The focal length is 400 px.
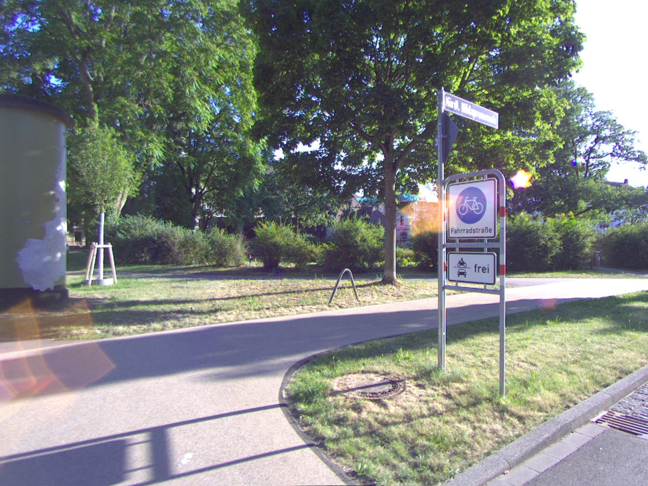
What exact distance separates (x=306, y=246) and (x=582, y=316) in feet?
38.6

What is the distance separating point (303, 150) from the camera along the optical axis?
1052 centimetres

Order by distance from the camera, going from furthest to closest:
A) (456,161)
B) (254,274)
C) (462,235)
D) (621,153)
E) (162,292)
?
(621,153) → (254,274) → (456,161) → (162,292) → (462,235)

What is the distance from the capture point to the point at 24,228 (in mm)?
8376

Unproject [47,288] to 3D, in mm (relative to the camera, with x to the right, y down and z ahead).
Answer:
(-5849, 926, 8695)

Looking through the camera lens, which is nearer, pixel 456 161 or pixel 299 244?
pixel 456 161

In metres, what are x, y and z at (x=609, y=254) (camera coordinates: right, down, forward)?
(15.63, 0.59, 21.19)

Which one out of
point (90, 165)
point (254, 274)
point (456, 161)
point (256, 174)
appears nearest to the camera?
point (456, 161)

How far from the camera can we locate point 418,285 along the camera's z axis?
1131 centimetres

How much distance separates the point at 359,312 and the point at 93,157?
10307mm

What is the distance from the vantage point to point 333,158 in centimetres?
1082

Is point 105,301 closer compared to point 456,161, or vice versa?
point 105,301

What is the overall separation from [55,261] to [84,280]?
4508 mm

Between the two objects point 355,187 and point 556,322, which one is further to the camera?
point 355,187

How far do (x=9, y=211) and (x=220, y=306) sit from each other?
460 centimetres

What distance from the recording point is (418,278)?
1356 centimetres

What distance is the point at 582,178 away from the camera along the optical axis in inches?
1856

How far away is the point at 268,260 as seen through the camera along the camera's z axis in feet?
58.7

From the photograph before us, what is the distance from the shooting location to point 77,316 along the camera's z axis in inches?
275

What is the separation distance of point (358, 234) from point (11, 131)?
38.3 ft

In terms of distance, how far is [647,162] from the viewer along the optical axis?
47202 mm

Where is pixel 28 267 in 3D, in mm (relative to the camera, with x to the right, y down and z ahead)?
(-6062, 492, 8436)

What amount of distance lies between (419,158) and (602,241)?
1558 cm
